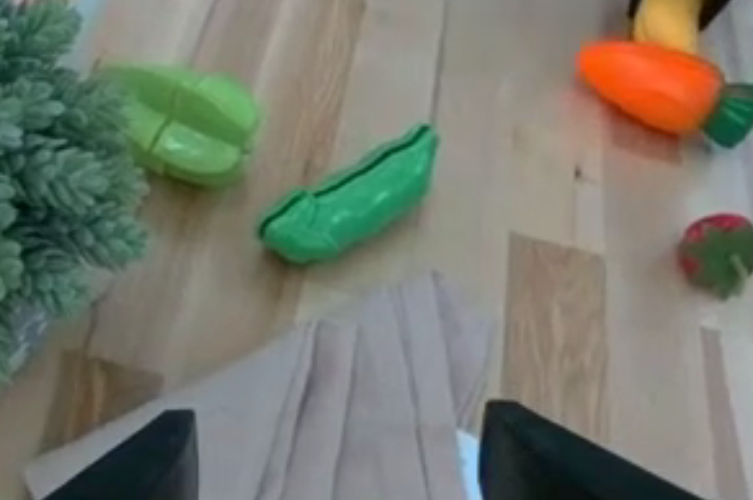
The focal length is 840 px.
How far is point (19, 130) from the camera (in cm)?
22.1
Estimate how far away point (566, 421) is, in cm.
33.5
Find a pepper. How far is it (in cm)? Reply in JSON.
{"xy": [339, 212], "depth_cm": 34.3}
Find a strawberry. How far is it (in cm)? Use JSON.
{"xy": [723, 240], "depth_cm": 36.6}
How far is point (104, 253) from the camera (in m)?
0.242
